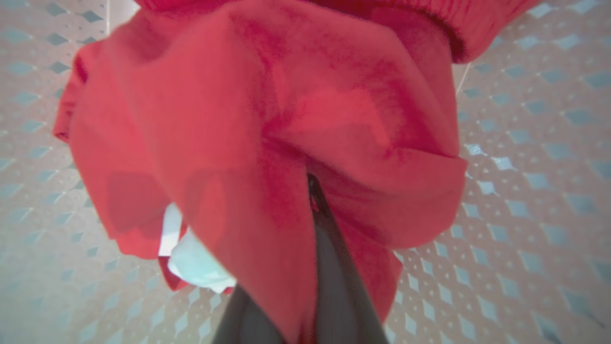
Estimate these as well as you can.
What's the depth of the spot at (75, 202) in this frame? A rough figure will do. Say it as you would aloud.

Thirteen centimetres

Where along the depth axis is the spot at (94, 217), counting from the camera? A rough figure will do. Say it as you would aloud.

Thirteen centimetres

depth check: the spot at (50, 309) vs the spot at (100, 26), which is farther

The spot at (100, 26)

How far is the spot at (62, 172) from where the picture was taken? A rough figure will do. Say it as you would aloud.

Thirteen centimetres

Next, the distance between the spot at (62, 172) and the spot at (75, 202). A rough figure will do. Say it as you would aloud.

Two centimetres

